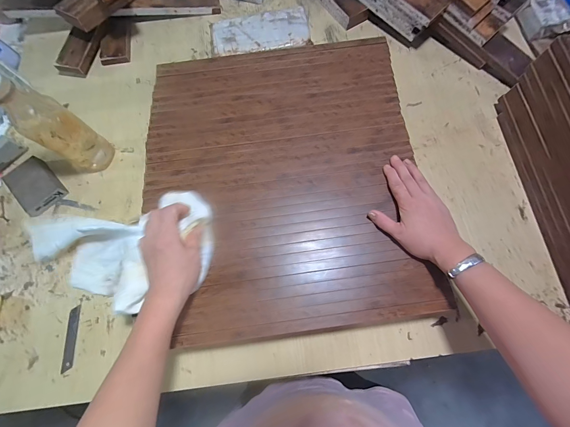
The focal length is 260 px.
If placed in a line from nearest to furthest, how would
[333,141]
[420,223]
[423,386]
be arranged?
1. [420,223]
2. [333,141]
3. [423,386]

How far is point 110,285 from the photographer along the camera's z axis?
44.5 centimetres

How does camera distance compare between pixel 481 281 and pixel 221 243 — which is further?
pixel 221 243

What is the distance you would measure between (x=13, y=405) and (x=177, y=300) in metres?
0.357

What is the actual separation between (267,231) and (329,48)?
0.394 m

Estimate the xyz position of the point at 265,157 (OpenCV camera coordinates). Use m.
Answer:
(-0.035, -0.098, 0.456)

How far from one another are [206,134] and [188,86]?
0.116 m

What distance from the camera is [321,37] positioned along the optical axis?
2.025ft

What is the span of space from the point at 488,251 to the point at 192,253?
49.7 centimetres

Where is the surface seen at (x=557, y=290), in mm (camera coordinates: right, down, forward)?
(453, 128, 433)

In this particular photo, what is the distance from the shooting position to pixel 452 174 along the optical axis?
0.500 metres

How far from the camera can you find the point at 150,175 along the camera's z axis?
0.450 meters

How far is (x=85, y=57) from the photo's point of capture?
22.85 inches

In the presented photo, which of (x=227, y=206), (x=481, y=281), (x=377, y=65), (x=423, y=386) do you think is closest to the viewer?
(x=481, y=281)

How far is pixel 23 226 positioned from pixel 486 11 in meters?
0.992

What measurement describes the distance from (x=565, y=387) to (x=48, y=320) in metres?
0.687

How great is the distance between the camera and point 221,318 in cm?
37.5

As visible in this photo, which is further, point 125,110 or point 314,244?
point 125,110

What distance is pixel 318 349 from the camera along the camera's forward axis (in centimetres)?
42.0

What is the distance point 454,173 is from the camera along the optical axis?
500 mm

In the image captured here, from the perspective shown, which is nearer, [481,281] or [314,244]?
[481,281]

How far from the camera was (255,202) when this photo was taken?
42.9 cm

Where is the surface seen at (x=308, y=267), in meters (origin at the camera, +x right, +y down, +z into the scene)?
(0.036, 0.083, 0.403)
